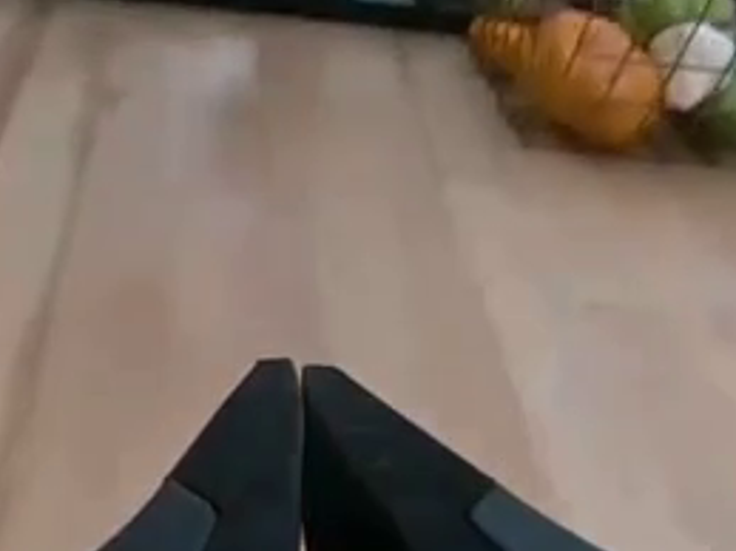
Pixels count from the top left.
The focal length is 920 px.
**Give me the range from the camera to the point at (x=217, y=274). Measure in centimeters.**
Around 40.5 centimeters.

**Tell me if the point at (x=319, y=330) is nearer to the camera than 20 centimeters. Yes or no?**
No.

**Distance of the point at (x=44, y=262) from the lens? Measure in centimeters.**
Around 38.6 centimeters.

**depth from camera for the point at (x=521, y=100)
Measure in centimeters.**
Around 61.6 centimeters.

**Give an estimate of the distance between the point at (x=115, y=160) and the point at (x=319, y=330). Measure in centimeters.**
Around 15.6 centimeters.

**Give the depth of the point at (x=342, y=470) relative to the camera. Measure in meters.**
Around 0.083 meters.

